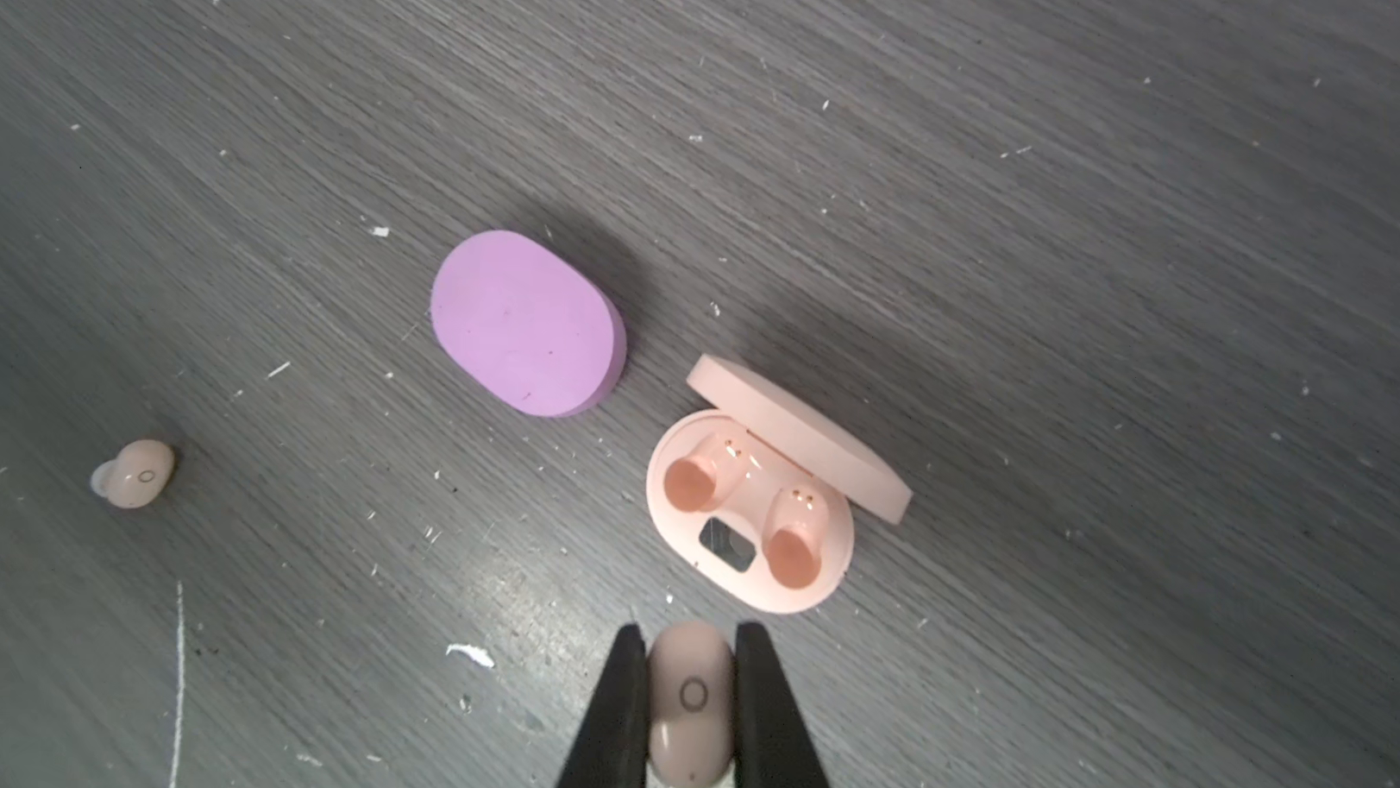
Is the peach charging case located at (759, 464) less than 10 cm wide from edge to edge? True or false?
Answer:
True
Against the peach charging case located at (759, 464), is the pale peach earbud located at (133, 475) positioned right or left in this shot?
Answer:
Left
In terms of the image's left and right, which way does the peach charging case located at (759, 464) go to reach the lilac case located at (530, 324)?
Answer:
Left
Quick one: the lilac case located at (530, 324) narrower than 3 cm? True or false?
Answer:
False
